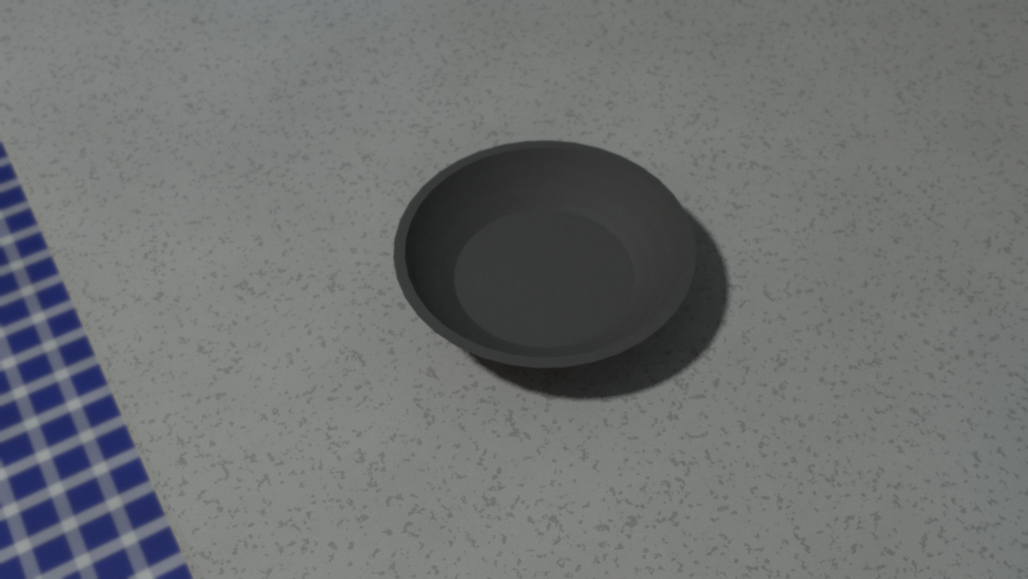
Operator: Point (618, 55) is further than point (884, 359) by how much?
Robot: 8 cm
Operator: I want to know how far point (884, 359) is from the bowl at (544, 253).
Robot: 9 cm
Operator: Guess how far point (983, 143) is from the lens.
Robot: 34 cm
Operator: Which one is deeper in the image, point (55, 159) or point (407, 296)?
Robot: point (55, 159)
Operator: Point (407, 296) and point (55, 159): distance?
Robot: 13 cm
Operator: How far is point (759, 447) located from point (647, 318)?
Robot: 4 cm
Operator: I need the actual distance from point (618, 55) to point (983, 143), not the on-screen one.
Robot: 12 cm
